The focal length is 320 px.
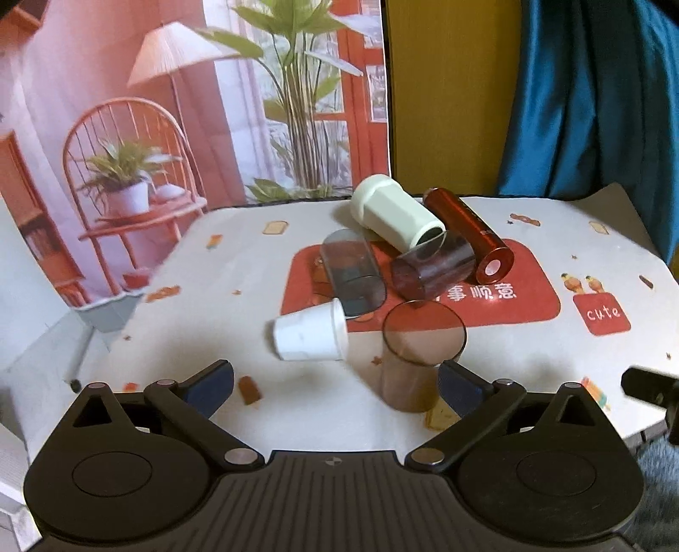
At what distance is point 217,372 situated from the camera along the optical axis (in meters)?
0.12

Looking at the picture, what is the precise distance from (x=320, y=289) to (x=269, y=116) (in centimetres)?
45.9

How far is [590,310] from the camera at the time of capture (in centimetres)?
32.2

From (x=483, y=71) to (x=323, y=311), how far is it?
21.02 inches

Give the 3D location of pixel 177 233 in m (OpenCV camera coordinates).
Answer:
(-0.426, -0.148, 0.772)

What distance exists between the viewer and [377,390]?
0.956 feet

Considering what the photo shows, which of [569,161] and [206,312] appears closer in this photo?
[206,312]

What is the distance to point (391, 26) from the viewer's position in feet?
1.61

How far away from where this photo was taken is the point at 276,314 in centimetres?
37.6

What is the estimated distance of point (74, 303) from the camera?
0.84 m

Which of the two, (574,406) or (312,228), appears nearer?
(574,406)

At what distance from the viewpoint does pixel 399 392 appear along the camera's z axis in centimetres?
24.9

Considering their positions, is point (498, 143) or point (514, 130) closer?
point (514, 130)

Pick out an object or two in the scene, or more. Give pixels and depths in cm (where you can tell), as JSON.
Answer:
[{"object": "blue curtain", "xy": [594, 98]}, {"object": "grey see-through cup", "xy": [352, 272]}, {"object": "cream bottle-like cup", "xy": [395, 215], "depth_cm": 40.4}, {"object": "brown see-through cup", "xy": [414, 361]}, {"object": "white paper cup", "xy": [310, 333], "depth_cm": 29.1}, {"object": "table", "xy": [552, 382], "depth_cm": 26.4}]

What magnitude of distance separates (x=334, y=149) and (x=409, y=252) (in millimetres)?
454

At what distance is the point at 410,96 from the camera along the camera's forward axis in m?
0.58

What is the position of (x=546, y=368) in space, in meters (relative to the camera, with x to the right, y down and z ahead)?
(0.229, 0.087, 0.279)

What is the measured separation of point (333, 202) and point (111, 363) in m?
0.46
